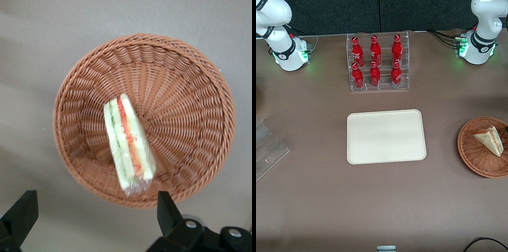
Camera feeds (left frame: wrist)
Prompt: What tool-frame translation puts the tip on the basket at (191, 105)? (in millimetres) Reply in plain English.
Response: 146 mm to the right, 61 mm up and 197 mm forward, gripper frame.

